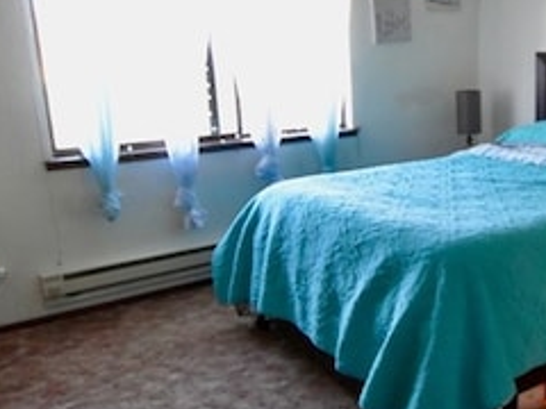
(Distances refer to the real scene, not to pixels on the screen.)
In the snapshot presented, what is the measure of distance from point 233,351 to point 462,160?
154 cm

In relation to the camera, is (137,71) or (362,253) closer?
(362,253)

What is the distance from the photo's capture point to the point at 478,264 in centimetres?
187

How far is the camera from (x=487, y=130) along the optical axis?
4431mm

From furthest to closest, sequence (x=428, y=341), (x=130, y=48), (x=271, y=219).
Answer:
(x=130, y=48)
(x=271, y=219)
(x=428, y=341)

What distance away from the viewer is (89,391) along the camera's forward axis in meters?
2.76

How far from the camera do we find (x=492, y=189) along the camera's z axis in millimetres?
2615

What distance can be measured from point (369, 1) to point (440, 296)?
2.64 metres

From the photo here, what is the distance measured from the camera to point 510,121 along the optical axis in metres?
4.21

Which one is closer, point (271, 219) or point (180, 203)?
point (271, 219)

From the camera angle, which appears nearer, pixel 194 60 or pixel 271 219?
pixel 271 219

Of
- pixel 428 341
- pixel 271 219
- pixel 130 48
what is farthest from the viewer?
pixel 130 48

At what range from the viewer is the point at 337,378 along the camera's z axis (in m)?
2.59

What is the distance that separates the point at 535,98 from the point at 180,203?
230cm

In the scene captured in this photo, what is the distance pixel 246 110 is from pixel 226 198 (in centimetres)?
53

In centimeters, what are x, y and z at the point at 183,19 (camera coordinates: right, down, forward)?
(-44, -99, 354)

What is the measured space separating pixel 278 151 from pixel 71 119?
1089mm

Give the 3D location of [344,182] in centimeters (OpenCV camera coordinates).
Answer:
(34, -10, 287)

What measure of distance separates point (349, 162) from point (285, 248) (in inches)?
60.8

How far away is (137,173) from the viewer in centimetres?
365

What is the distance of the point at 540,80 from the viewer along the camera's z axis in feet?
12.4

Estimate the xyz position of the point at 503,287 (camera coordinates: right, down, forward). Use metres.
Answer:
(0.73, 0.26, 1.88)

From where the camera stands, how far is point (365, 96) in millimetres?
4064
